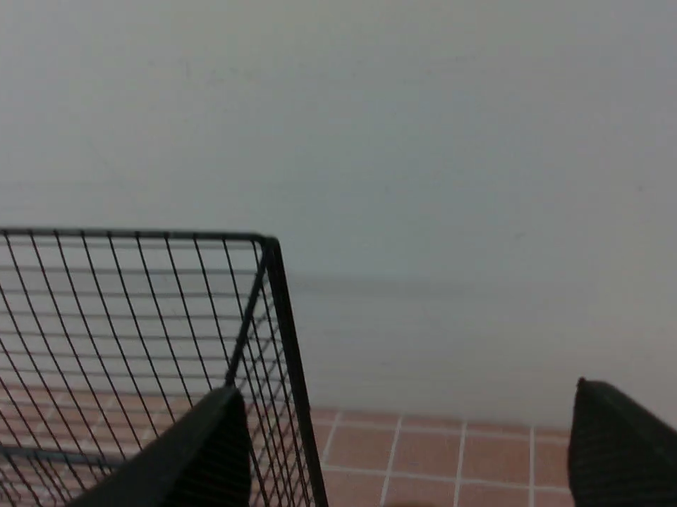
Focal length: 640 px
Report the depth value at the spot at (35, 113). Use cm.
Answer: 43.9 centimetres
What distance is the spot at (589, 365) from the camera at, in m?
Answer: 0.436 metres
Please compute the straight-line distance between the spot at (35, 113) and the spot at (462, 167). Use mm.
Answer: 281 millimetres
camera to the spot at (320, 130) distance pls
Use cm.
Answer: 39.3 centimetres
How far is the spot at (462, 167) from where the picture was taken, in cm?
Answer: 38.0 centimetres
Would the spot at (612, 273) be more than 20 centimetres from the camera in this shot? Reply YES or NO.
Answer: YES
